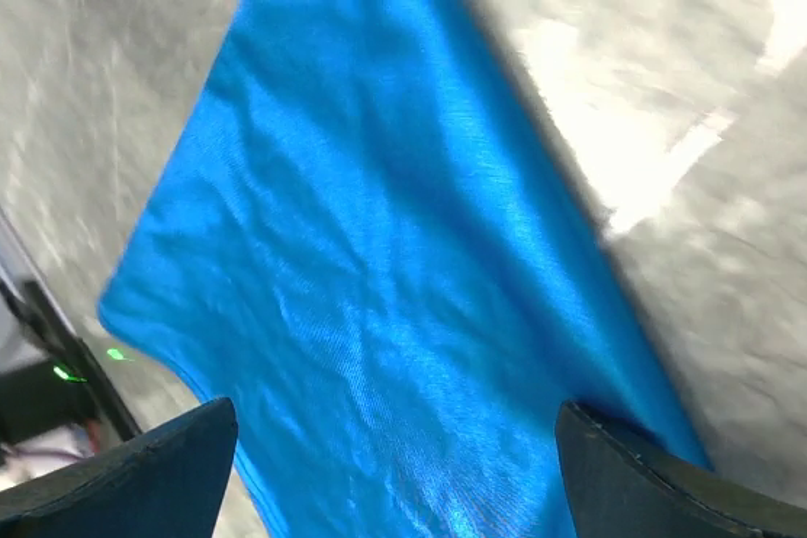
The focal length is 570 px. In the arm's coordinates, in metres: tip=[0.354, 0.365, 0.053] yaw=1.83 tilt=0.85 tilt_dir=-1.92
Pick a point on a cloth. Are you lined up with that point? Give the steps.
Cloth: pixel (362, 260)
Spot straight below the gripper: (470, 373)
Gap right in the image ≈ -0.045 m
Gap up in the image ≈ 0.026 m
Image right, in the arm's axes = (cos(yaw), sin(yaw)) = (cos(1.83), sin(1.83)) = (-0.256, 0.967)
Image up, in the arm's axes = (-sin(yaw), cos(yaw)) = (-0.967, -0.256)
Move = gap right × image right + gap up × image up = -0.045 × (-0.256, 0.967) + 0.026 × (-0.967, -0.256) = (-0.014, -0.050) m
Target = tip + move = (0.354, 0.365) + (-0.014, -0.050) = (0.340, 0.315) m
Length of the move = √((-0.014)² + (-0.050)²) = 0.052 m
Lined up (within 0.02 m)? 0.052 ≥ 0.02, so no
